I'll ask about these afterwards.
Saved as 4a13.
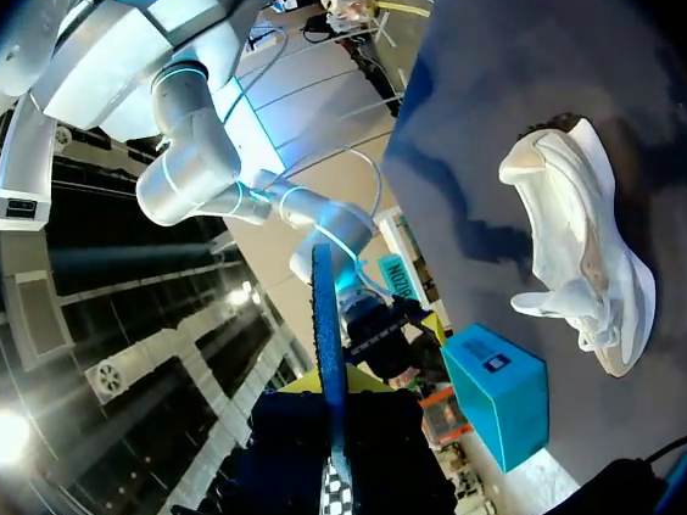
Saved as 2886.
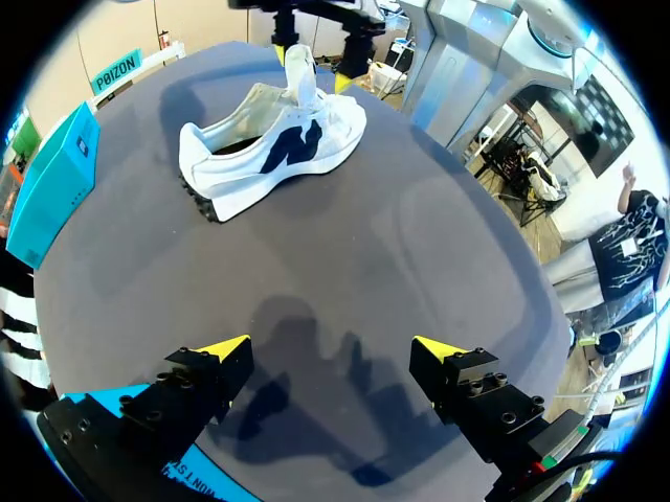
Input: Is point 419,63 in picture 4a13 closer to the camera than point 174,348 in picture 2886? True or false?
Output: False
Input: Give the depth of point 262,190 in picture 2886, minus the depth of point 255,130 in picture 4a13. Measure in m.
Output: -1.38
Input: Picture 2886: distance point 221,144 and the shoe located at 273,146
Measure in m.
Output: 0.08
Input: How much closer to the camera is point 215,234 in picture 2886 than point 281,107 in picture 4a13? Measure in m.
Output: 1.82
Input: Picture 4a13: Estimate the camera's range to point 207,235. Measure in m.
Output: 5.97
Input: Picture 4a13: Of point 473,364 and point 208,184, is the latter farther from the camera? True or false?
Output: False
